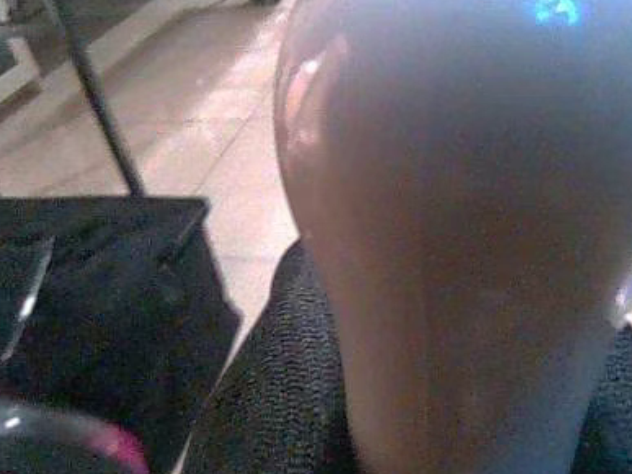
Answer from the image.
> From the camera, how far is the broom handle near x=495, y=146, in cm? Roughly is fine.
About 5 cm from the camera.
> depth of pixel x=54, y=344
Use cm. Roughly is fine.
It's about 73 cm away.
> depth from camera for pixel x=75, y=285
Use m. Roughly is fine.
It's roughly 0.76 m from the lens.
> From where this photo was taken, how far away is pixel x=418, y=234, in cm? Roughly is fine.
Looks like 5 cm.
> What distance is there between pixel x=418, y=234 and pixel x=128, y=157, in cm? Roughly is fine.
The distance is about 118 cm.
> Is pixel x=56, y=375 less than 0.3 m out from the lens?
No
